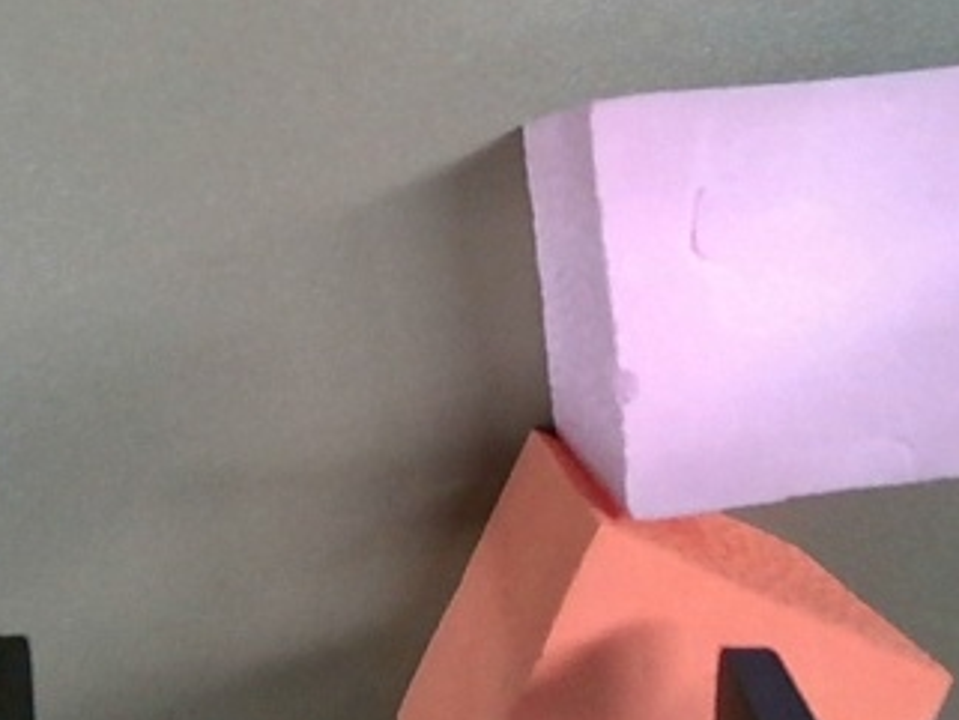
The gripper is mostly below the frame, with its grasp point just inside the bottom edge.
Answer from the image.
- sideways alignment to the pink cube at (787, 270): right 58 millimeters
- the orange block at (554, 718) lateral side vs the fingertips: right
